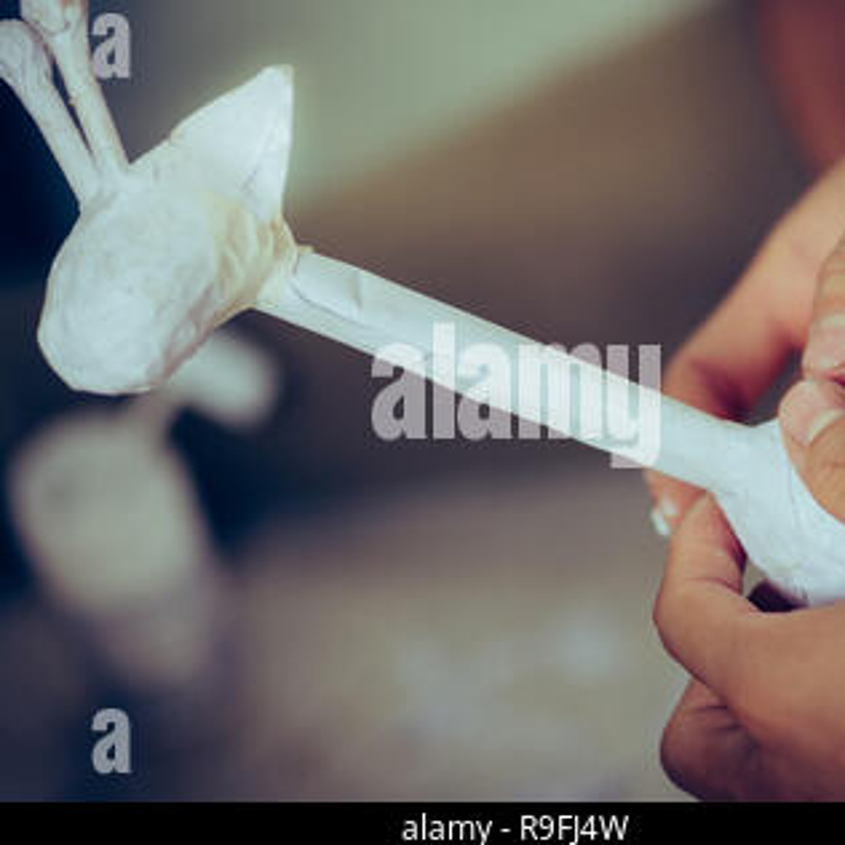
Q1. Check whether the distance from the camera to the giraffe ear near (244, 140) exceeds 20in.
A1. no

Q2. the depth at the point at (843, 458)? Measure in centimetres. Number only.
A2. 34.2

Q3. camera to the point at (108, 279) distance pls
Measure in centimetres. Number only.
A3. 31.8

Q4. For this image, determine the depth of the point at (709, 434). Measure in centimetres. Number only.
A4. 36.8

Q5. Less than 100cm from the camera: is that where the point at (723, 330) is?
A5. yes

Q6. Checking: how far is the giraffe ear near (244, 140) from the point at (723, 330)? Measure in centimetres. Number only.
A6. 20.4

